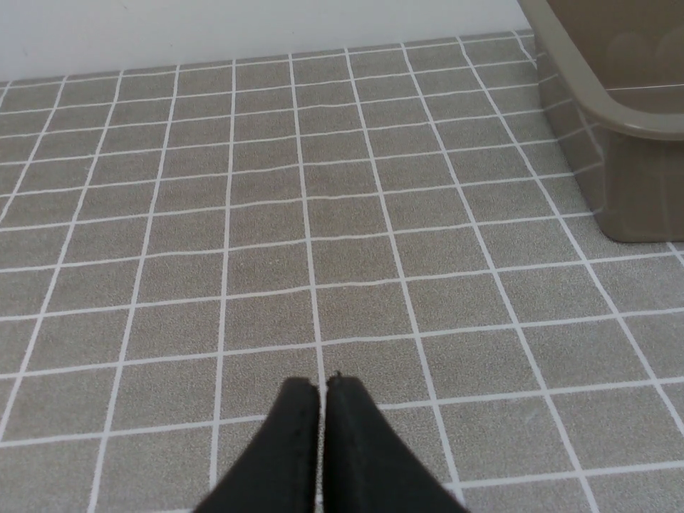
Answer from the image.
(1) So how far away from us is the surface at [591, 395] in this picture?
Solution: 0.282 meters
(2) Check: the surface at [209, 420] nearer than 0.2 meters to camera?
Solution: no
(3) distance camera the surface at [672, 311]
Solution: 0.317 meters
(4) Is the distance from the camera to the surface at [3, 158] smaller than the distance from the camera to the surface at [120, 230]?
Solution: no
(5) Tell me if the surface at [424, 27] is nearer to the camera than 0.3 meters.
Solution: no
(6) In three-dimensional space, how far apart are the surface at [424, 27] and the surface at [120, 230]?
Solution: 0.322 meters
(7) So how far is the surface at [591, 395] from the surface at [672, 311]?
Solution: 0.070 meters
